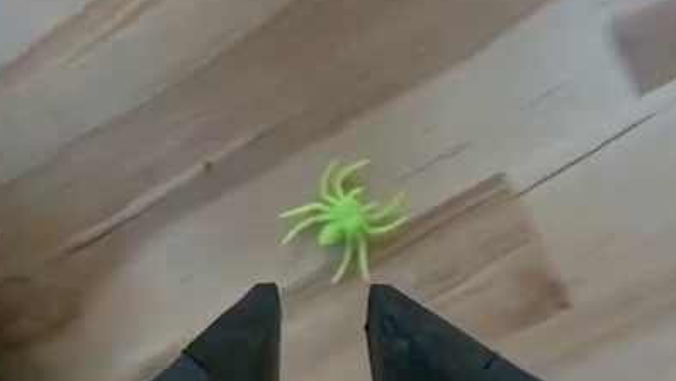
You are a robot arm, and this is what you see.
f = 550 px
[request] How far does the spot at x=408, y=167 lie from the point of view of this shot (cm)? Answer in JSON.
[reply] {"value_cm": 15.9}
[request] How far does the spot at x=99, y=276 lie from the point of view of this shot (cm)? Answer in JSON.
[reply] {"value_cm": 16.4}
[request] How far does the spot at x=459, y=237 lie from the point of view of this shot (cm)? Answer in JSON.
[reply] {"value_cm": 16.1}
[request] How far does the spot at x=459, y=56 lie from the point of view of this shot (cm)? Answer in JSON.
[reply] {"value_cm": 15.5}
[request] How far does the spot at x=598, y=249 lie from the point of view of this shot (cm)? Answer in JSON.
[reply] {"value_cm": 16.1}
[request] How far does the spot at x=286, y=341 lie from the point of view of this shot (cm)? Answer in JSON.
[reply] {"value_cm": 16.6}
